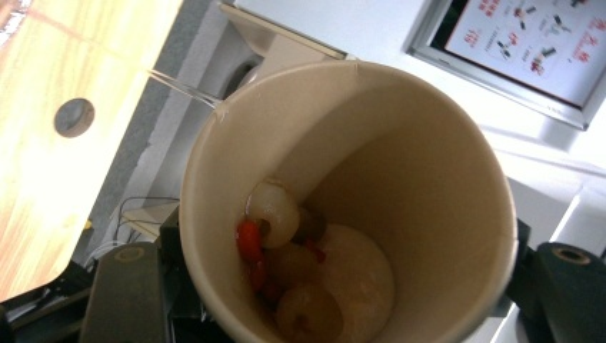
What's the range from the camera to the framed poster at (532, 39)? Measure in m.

~1.270 metres

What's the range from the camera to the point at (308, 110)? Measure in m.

~0.102 metres

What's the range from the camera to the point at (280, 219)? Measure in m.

~0.114 metres

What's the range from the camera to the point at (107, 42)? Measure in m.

~0.347 metres

